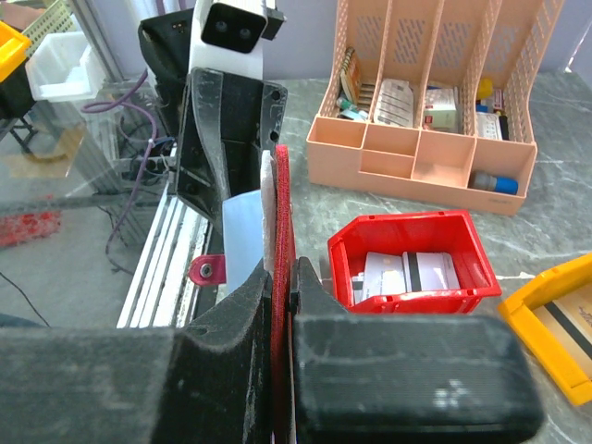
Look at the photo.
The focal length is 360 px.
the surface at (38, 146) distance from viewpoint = 0.768 m
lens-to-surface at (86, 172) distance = 0.773 m
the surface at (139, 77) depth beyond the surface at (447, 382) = 0.779 m
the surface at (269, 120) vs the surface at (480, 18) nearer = the surface at (269, 120)
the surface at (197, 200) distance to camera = 0.281 m
